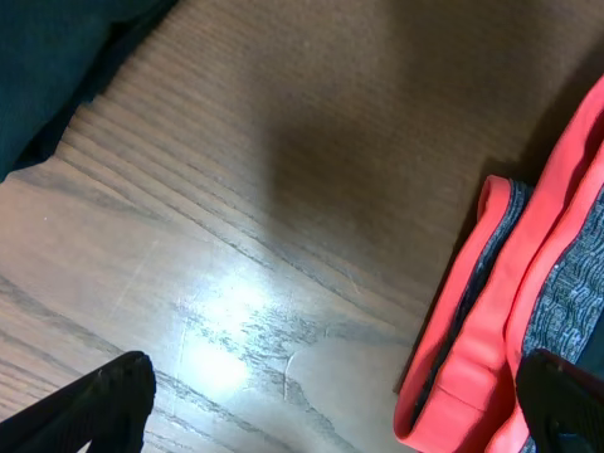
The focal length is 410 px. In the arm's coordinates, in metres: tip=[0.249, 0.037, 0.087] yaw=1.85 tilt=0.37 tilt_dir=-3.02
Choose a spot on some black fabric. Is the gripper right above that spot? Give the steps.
Black fabric: at (28, 55)
Spot straight below the gripper: (323, 279)
Gap right in the picture: about -0.106 m
Gap up in the picture: about 0.089 m
Picture right, in the arm's axes = (cos(yaw), sin(yaw)) = (cos(1.85), sin(1.85)) = (-0.276, 0.961)
Picture up, in the arm's axes = (-sin(yaw), cos(yaw)) = (-0.961, -0.276)
Move = gap right * picture right + gap up * picture up = -0.106 * (-0.276, 0.961) + 0.089 * (-0.961, -0.276) = (-0.056, -0.126) m
Goal = tip + move = (0.249, 0.037) + (-0.056, -0.126) = (0.193, -0.089) m
Distance to move = sqrt((-0.056)^2 + (-0.126)^2) = 0.138 m
Lined up (within 0.02 m)? 0.138 >= 0.02, so no
